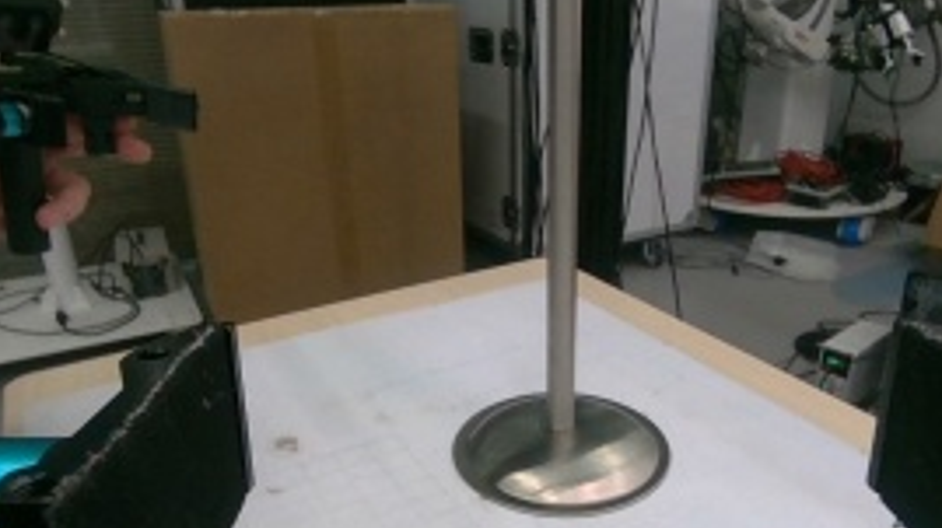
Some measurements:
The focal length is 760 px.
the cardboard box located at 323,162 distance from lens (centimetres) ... 198.3
